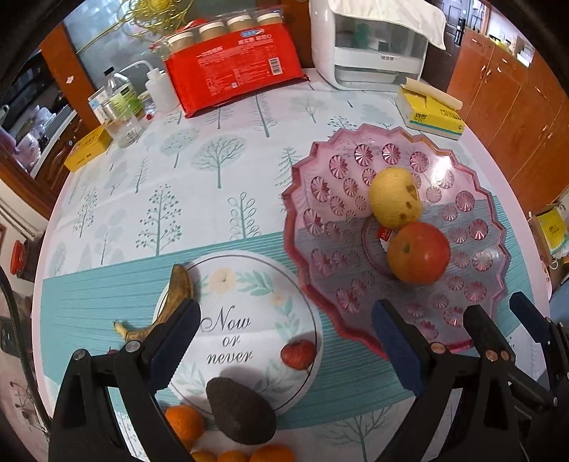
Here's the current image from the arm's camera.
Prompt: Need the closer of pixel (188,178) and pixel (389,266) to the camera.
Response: Pixel (389,266)

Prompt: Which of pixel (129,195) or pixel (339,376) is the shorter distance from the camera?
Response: Pixel (339,376)

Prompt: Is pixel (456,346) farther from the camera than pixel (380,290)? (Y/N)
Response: N

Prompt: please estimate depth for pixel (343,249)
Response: 22.7 centimeters

